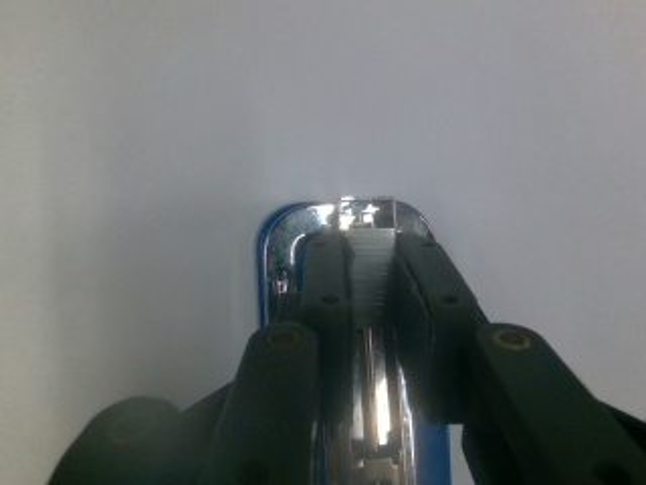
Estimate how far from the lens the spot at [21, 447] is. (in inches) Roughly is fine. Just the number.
5
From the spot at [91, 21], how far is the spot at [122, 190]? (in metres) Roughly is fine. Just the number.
0.06
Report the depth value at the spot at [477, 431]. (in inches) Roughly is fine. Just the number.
3
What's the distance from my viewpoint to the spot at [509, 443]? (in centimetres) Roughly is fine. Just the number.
5
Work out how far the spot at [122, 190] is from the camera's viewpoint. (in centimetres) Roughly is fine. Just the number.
14
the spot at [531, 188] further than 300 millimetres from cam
No.
